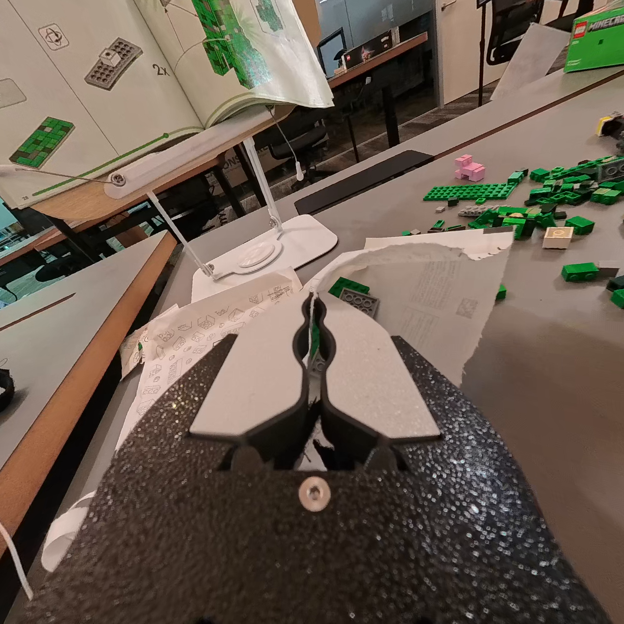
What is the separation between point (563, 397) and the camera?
0.471 ft

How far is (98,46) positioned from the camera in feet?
0.78

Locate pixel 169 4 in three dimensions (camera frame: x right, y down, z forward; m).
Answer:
(-0.133, -0.288, 0.245)

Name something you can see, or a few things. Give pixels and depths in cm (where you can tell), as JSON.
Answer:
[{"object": "grey table", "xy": [540, 388], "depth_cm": 15.1}, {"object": "white paper bag", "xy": [438, 290], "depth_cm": 12.6}, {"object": "green box", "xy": [597, 37], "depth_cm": 45.2}, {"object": "open instruction booklet", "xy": [141, 67], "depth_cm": 25.2}, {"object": "green plate", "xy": [344, 285], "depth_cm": 13.7}, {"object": "grey plate", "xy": [358, 300]}]

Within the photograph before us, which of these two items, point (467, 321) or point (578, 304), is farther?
point (578, 304)

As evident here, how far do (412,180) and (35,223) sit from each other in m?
3.20

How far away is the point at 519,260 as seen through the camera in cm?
22.4

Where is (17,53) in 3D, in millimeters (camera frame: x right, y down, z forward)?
(-246, -216, 219)

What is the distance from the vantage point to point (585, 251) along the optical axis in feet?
0.68

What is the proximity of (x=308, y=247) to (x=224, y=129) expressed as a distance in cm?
16.5

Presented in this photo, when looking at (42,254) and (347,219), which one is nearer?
(347,219)

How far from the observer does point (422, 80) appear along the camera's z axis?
3321mm

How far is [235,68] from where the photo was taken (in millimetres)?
259

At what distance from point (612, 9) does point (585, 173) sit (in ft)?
1.47

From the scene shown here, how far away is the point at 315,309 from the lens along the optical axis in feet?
0.39

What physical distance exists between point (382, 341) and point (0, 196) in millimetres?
344

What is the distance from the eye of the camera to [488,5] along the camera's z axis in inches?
113.16

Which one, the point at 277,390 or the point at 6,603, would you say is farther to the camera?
the point at 6,603
